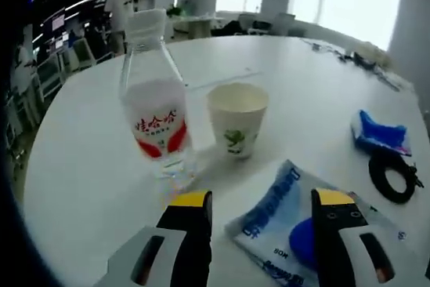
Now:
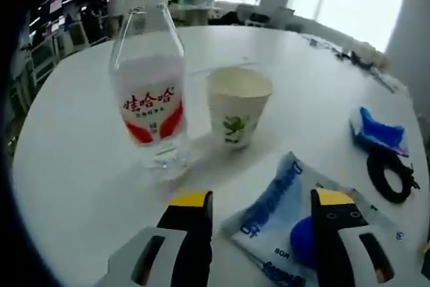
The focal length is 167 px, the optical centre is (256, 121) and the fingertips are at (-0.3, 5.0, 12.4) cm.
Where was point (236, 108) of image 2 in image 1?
[235, 123]
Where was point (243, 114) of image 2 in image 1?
[242, 128]
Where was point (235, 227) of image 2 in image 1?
[237, 229]
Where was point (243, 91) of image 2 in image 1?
[242, 106]
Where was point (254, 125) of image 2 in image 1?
[254, 136]
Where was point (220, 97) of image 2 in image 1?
[221, 113]
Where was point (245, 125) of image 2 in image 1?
[245, 137]
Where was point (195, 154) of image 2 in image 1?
[201, 164]
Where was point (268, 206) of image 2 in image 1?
[268, 210]
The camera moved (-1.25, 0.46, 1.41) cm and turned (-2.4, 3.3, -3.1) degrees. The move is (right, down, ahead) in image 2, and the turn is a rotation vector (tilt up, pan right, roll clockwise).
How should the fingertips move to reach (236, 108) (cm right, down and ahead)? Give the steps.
In image 1: (235, 123)
Lens distortion: small
Without the rotation = (235, 123) rotated by (2.4, -3.3, 3.1) degrees = (225, 115)
Disparity in x = 225 − 236 = -11 px
Pixels from centre = 225 − 256 = -31 px
Depth = (focal length × move right − pixels from centre × move ahead) ÷ disparity = (167 × (-1.25) − (-31) × 1.41) ÷ (-11) = (-208.75 − (-43.71)) ÷ (-11) = -165.04 ÷ (-11) = 15.0 cm
Right of the camera = (x − centre x) × depth ÷ focal length = (236 − 256) × 15.0 ÷ 167 = -1.8 cm
Down from the camera = (y − centre y) × depth ÷ focal length = (108 − 121) × 15.0 ÷ 167 = -1.2 cm
Offset = (right, down, depth) − fingertips = (-1.8, -1.2, 15.0) − (-0.3, 5.0, 12.4) = (-1.5, -6.2, 2.6) cm
Would closing now pinch that exact spot? no
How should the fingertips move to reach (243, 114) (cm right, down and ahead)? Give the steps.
In image 1: (242, 128)
Lens distortion: small
Without the rotation = (242, 128) rotated by (2.4, -3.3, 3.1) degrees = (232, 120)
Disparity in x = 232 − 243 = -11 px
Pixels from centre = 232 − 256 = -24 px
Depth = (focal length × move right − pixels from centre × move ahead) ÷ disparity = (167 × (-1.25) − (-24) × 1.41) ÷ (-11) = (-208.75 − (-33.84)) ÷ (-11) = -174.91 ÷ (-11) = 15.9 cm
Right of the camera = (x − centre x) × depth ÷ focal length = (243 − 256) × 15.9 ÷ 167 = -1.2 cm
Down from the camera = (y − centre y) × depth ÷ focal length = (114 − 121) × 15.9 ÷ 167 = -0.7 cm
Offset = (right, down, depth) − fingertips = (-1.2, -0.7, 15.9) − (-0.3, 5.0, 12.4) = (-0.9, -5.7, 3.5) cm
Would closing now pinch that exact spot? no
